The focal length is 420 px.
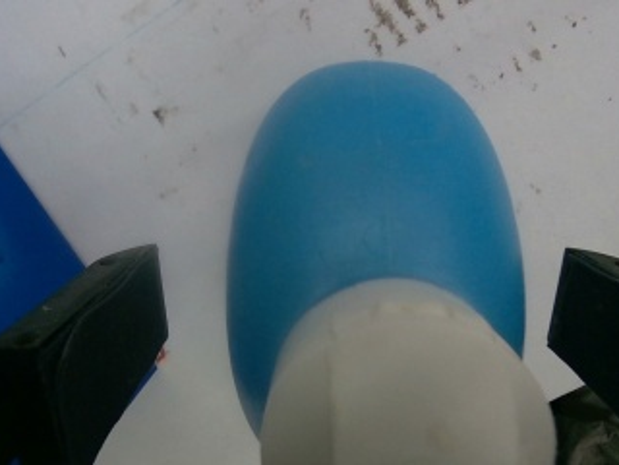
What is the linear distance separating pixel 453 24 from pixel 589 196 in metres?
0.117

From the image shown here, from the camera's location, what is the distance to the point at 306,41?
21.1cm

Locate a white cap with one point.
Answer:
(401, 386)

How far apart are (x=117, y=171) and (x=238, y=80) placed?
82mm

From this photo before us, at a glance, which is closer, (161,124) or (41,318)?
(41,318)

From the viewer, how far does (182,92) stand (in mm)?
218

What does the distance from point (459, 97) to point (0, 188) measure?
0.234 m

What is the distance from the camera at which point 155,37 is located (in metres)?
0.213

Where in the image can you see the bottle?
[378,204]

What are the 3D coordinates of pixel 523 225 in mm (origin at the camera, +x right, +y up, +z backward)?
(117, 4, -228)

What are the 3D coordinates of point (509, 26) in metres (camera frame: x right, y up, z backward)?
(0.100, 0.103, -0.207)

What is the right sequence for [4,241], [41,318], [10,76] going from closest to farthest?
[41,318]
[4,241]
[10,76]

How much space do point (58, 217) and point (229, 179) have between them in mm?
98

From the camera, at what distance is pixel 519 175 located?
0.728 feet

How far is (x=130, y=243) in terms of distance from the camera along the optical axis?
0.235 meters

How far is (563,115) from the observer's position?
8.47 inches

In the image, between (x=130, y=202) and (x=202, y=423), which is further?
(x=202, y=423)

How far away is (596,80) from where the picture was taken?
0.211 metres

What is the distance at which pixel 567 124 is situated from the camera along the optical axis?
0.216 metres
